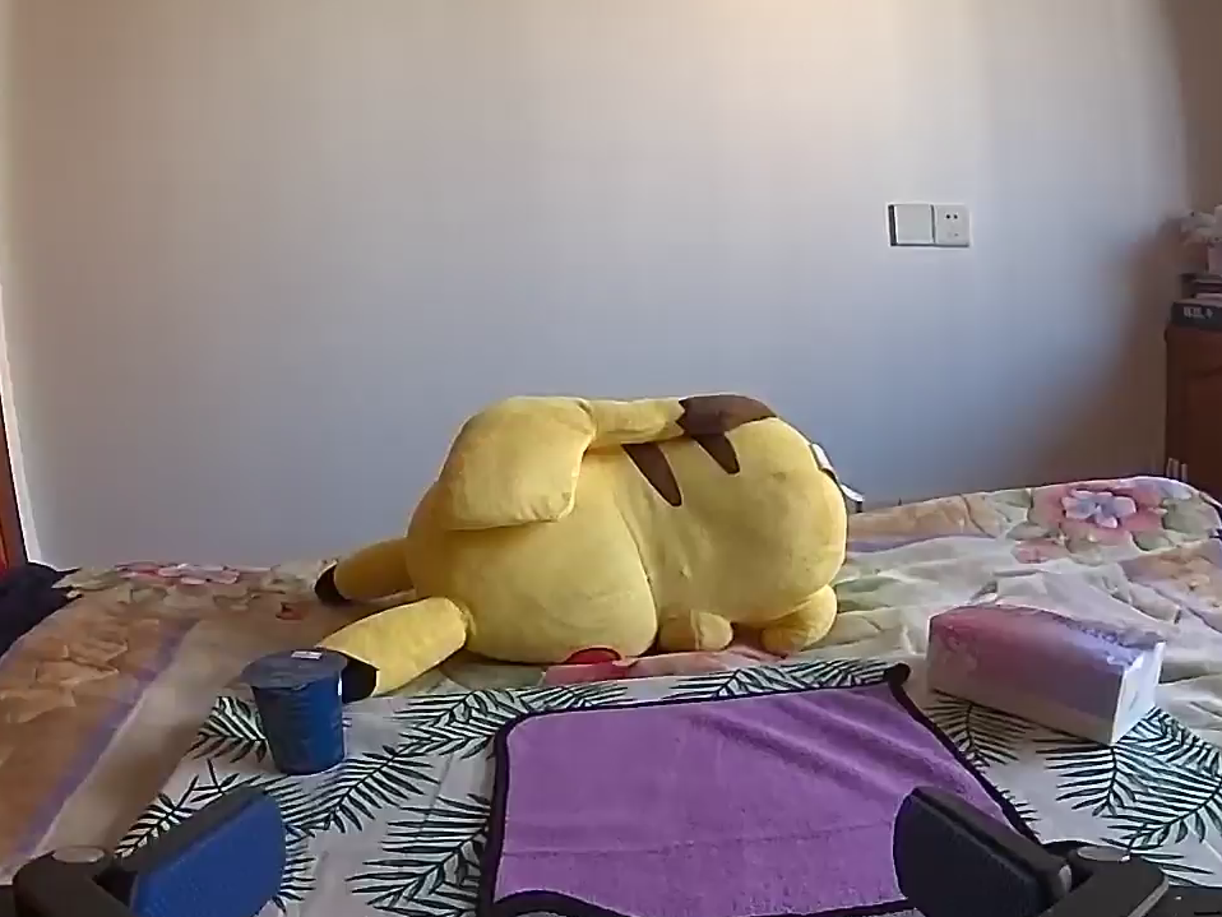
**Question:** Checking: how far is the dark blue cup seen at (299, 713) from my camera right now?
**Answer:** Measured from the camera, the dark blue cup seen at (299, 713) is 56.4 centimetres away.

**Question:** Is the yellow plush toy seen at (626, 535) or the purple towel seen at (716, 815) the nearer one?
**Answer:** Looking at the yellow plush toy seen at (626, 535) and the purple towel seen at (716, 815), the camera sits closer to the purple towel.

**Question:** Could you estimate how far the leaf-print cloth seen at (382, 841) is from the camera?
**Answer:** The distance from the camera to the leaf-print cloth seen at (382, 841) is 50.3 centimetres.

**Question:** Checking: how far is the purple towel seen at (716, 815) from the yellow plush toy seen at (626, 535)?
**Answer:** As the crow flies, the purple towel seen at (716, 815) to the yellow plush toy seen at (626, 535) is 33.2 centimetres.

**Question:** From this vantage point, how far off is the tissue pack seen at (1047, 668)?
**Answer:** From the lens, the tissue pack seen at (1047, 668) is about 56.7 centimetres away.

